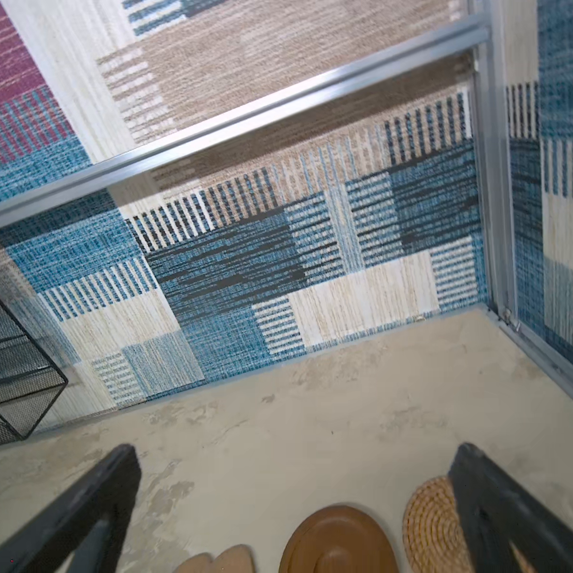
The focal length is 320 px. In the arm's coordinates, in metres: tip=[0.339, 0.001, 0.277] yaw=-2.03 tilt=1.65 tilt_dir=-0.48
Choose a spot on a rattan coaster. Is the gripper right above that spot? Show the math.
Rattan coaster: at (432, 534)
Spot straight below the gripper: below the picture
Gap right in the picture ≈ 0.052 m
Gap up in the picture ≈ 0.122 m
Picture right, in the arm's axes = (cos(yaw), sin(yaw)) = (cos(-2.03), sin(-2.03)) = (-0.443, -0.896)
Picture up, in the arm's axes = (-sin(yaw), cos(yaw)) = (0.896, -0.443)
Move = gap right × picture right + gap up × picture up = 0.052 × (-0.443, -0.896) + 0.122 × (0.896, -0.443) = (0.086, -0.101) m
New position = tip + move = (0.339, 0.001) + (0.086, -0.101) = (0.425, -0.100) m
Length of the move = √(0.086² + (-0.101)²) = 0.133 m
Lined up (within 0.02 m)? 0.133 ≥ 0.02, so no
